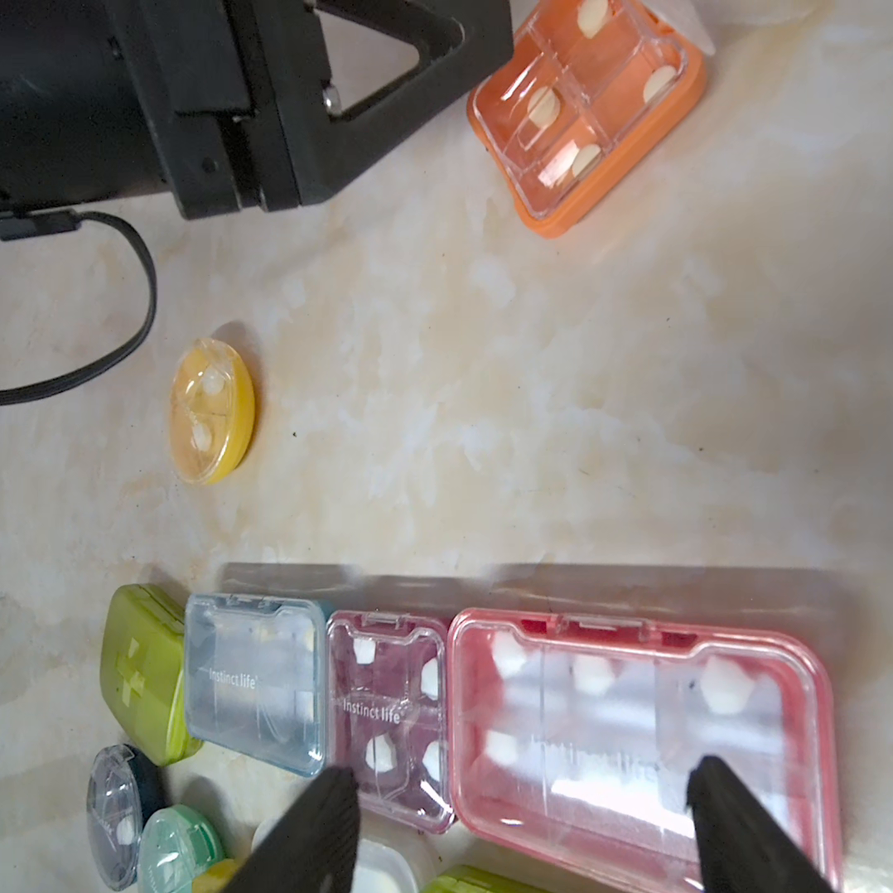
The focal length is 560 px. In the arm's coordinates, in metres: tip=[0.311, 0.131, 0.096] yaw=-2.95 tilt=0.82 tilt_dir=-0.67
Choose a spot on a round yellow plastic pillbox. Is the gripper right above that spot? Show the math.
Round yellow plastic pillbox: at (213, 388)
Going straight down, the gripper lands at: (676, 712)
Error right in the picture ≈ -0.257 m
Error up in the picture ≈ 0.125 m
Picture right, in the arm's axes = (cos(yaw), sin(yaw)) = (cos(-2.95), sin(-2.95)) = (-0.982, -0.190)
Picture up, in the arm's axes = (-sin(yaw), cos(yaw)) = (0.190, -0.982)
Move = error right × picture right + error up × picture up = -0.257 × (-0.982, -0.190) + 0.125 × (0.190, -0.982) = (0.276, -0.074) m
New position = tip + move = (0.311, 0.131) + (0.276, -0.074) = (0.587, 0.057) m
Distance to move = √(0.276² + (-0.074)²) = 0.286 m
Lined up (within 0.02 m)? 0.286 ≥ 0.02, so no
